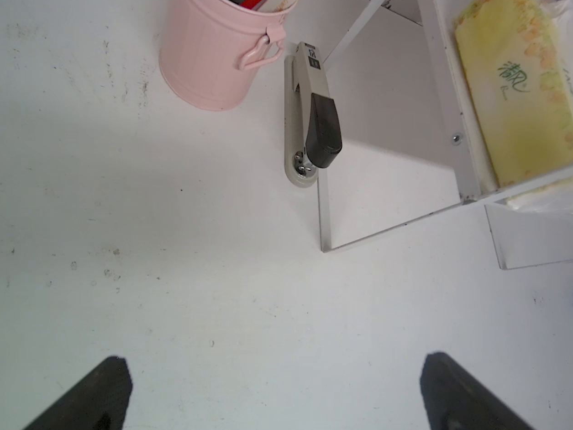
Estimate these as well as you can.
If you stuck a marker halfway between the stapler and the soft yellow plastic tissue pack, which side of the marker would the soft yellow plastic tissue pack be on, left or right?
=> right
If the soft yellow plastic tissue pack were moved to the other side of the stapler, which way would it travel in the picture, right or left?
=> left
